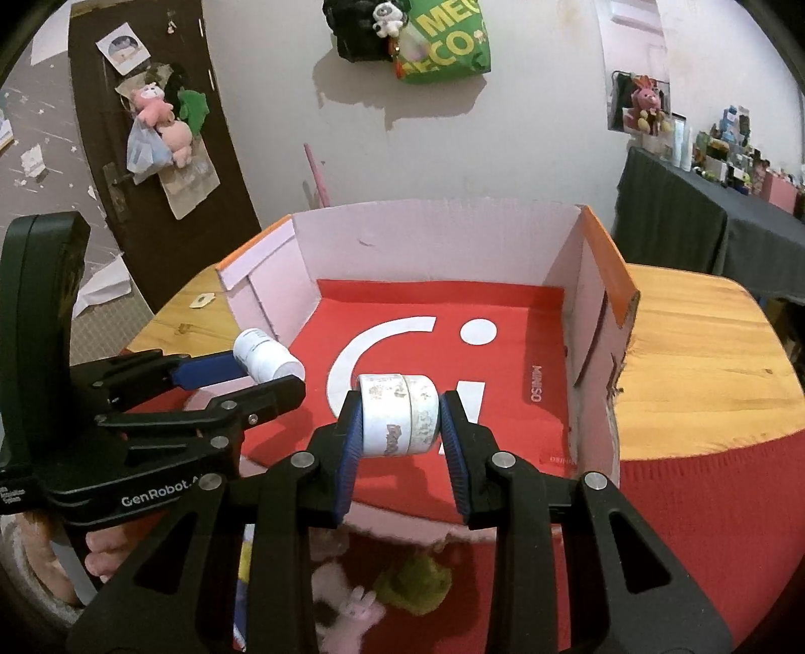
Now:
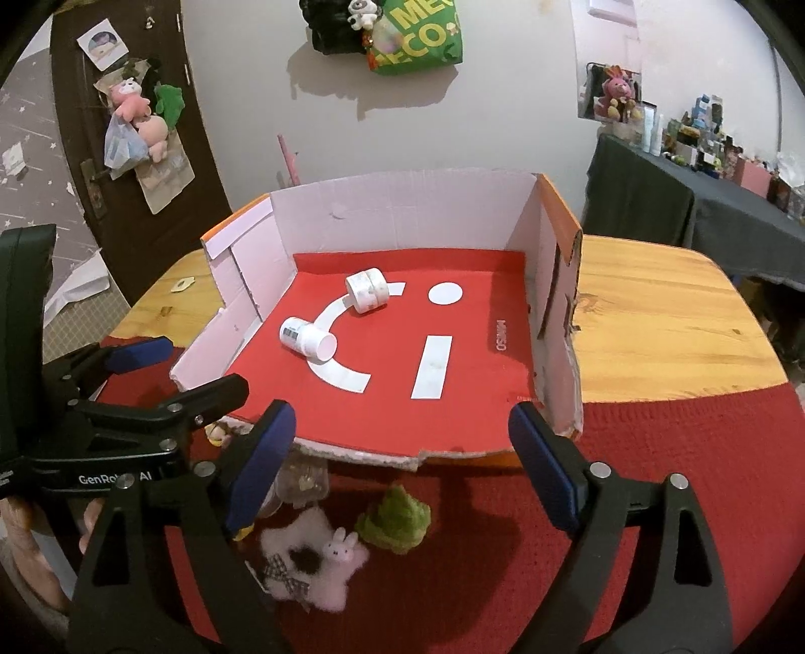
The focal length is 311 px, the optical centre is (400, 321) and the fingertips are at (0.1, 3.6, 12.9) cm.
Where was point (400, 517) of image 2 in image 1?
[420, 583]
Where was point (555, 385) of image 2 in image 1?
[590, 444]
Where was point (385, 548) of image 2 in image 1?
[403, 608]
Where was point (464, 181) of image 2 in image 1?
[500, 212]
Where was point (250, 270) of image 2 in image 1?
[270, 299]
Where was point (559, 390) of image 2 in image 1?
[593, 455]
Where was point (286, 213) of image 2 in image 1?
[309, 236]
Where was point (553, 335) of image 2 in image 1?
[592, 389]
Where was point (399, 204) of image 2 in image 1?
[432, 233]
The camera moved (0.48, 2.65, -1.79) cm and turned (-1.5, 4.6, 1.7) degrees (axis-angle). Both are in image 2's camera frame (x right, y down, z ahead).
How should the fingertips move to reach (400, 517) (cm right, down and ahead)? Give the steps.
Match in image 1: (420, 583)
Lens distortion: too large to triangulate
Depth ≈ 13.2 cm
Right of the camera ≈ 0.0 cm
Down from the camera ≈ 9.7 cm
Offset = (right, down, depth) - fingertips = (0.0, 9.7, 13.2) - (0.1, 3.6, 12.9) = (-0.1, 6.1, 0.3) cm
Between the fingers? no
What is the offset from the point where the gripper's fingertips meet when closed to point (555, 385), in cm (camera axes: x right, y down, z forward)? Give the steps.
Match in image 1: (590, 444)
Lens distortion: too large to triangulate
Depth ≈ 17.3 cm
Right of the camera ≈ 9.6 cm
Down from the camera ≈ 4.0 cm
Offset = (right, down, depth) - fingertips = (9.6, 4.0, 17.3) - (0.1, 3.6, 12.9) = (9.5, 0.4, 4.4) cm
Between the fingers? no
